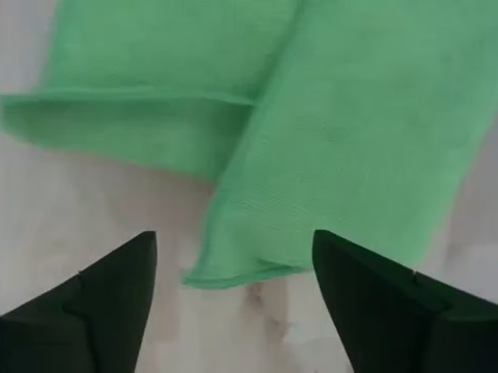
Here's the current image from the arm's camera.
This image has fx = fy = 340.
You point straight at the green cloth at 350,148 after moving 5 centimeters right and 2 centimeters up.
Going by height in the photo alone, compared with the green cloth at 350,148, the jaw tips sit lower.
